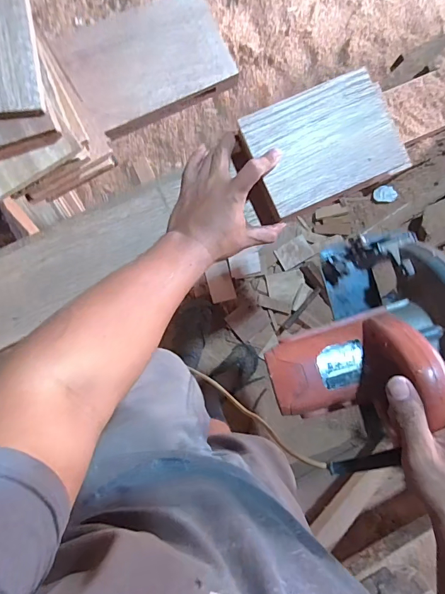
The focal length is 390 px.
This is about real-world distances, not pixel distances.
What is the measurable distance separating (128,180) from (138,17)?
0.794 metres

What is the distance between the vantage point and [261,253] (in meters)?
1.285

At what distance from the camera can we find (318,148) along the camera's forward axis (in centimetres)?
48.6

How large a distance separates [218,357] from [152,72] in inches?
36.94

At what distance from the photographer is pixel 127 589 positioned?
188 millimetres

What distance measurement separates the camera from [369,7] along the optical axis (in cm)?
128.1

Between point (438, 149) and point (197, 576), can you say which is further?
point (438, 149)

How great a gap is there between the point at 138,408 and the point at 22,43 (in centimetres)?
46.8

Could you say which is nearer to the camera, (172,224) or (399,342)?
(399,342)

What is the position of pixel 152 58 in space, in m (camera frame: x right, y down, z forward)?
(-0.089, -0.315, 0.538)

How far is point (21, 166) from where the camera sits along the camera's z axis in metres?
0.440

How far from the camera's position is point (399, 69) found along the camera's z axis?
3.602 ft

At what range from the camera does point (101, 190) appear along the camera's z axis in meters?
1.309

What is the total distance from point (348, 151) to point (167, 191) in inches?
9.45

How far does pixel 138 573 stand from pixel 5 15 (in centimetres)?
48.2

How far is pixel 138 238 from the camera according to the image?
532 millimetres

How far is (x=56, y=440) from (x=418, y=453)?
265 millimetres

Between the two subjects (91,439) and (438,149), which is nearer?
(91,439)

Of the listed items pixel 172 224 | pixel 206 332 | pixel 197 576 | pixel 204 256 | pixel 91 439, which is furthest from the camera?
pixel 206 332

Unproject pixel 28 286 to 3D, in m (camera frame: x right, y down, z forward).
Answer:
(-0.242, -0.012, 0.522)

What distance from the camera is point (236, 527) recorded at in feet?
0.969

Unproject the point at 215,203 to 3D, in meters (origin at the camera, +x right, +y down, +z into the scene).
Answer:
(-0.006, -0.111, 0.474)

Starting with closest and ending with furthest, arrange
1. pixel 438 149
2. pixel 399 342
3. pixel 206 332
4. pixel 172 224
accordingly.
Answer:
pixel 399 342 → pixel 172 224 → pixel 438 149 → pixel 206 332
